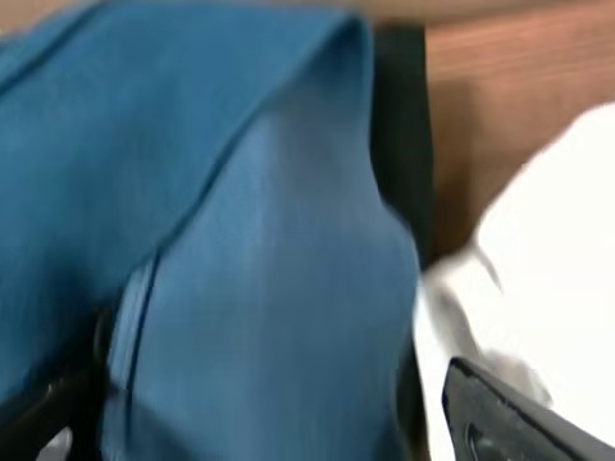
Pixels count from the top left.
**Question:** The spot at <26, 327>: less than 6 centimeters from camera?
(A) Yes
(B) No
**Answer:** B

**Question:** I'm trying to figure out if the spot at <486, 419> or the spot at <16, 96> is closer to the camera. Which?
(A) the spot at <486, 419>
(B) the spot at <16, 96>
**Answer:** A

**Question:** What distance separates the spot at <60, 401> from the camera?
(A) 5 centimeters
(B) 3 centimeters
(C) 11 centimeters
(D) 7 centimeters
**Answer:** D

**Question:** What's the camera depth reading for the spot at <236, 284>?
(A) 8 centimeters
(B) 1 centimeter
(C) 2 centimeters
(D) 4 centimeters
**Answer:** A

